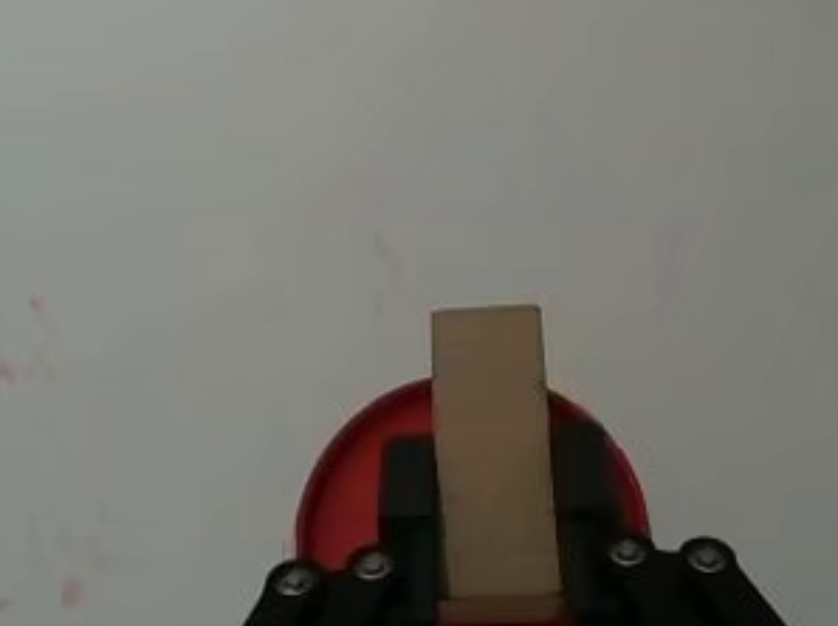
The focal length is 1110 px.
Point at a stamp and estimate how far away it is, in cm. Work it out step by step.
Position in the image: (492, 458)
Edges: (437, 469), (550, 462)
Size in pixels = sqrt((550 - 437)**2 + (469 - 462)**2) = 113 px
Real size ~ 1.7 cm
Depth = focal length * real size / size in pixels = 1110 * 1.7 / 113 = 16.7 cm
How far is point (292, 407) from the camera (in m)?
0.238
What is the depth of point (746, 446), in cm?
23.3
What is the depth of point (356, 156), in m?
0.272
